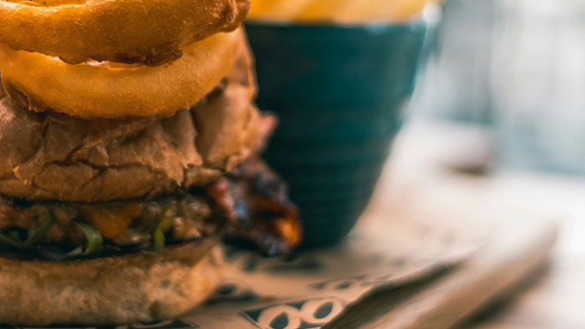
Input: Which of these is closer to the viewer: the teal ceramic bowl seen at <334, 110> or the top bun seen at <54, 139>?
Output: the top bun
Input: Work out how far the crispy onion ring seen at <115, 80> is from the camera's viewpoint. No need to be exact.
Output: ~33 centimeters
